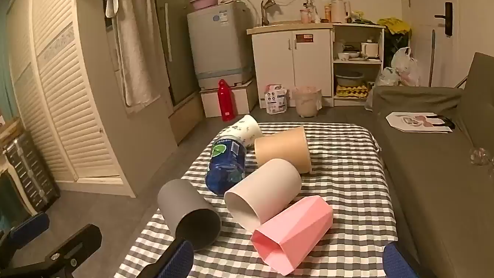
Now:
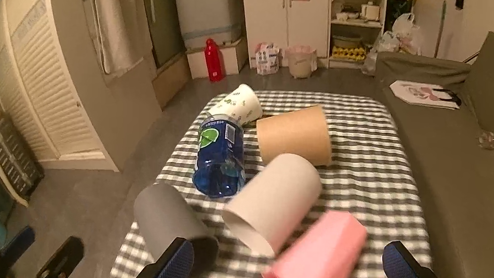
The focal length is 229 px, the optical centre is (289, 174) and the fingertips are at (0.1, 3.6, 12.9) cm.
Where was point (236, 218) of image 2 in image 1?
[236, 201]
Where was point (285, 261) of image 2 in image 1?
[266, 221]
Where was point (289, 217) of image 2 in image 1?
[274, 199]
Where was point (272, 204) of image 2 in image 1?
[261, 189]
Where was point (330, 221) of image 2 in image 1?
[304, 200]
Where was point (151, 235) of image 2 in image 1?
[172, 212]
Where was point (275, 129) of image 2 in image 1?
[268, 144]
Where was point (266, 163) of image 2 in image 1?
[260, 165]
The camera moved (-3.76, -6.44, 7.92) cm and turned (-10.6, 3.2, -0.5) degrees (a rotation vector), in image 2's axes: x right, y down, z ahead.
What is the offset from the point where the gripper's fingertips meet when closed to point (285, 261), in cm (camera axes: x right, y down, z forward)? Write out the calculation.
Same point in image 1: (266, 221)
Lens distortion: small
Without the rotation = (266, 221) rotated by (10.6, -3.2, 0.5) degrees = (253, 178)
Shift in y = 178 − 261 = -83 px
Pixels from centre = 178 − 174 = 4 px
Depth = (focal length × move down − pixels from centre × move ahead) / shift = (229 × (-6.44) − 4 × 7.92) / (-83) = (-1474.76 − 31.68) / (-83) = -1506.44 / (-83) = 18.1 cm
Right of the camera ≈ -0.3 cm
Down from the camera ≈ 7.3 cm
Offset = (right, down, depth) − fingertips = (-0.3, 7.3, 18.1) − (0.1, 3.6, 12.9) = (-0.4, 3.7, 5.2) cm
Would the fingertips close on that exact spot? no
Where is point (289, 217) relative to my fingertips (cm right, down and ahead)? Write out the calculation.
Same point in image 1: (274, 199)
Lens distortion: small
Without the rotation = (274, 199) rotated by (10.6, -3.2, 0.5) degrees = (261, 156)
Shift in y = 156 − 217 = -61 px
Pixels from centre = 156 − 174 = -18 px
Depth = (focal length × move down − pixels from centre × move ahead) / shift = (229 × (-6.44) − (-18) × 7.92) / (-61) = (-1474.76 − (-142.56)) / (-61) = -1332.2 / (-61) = 21.8 cm
Right of the camera = (x − centre x) × depth / focal length = (289 − 289) × 21.8 / 229 = 0.0 cm
Down from the camera = (y − centre y) × depth / focal length = (217 − 174) × 21.8 / 229 = 4.1 cm
Offset = (right, down, depth) − fingertips = (0.0, 4.1, 21.8) − (0.1, 3.6, 12.9) = (-0.1, 0.5, 8.9) cm
Would the fingertips close on that exact spot? no
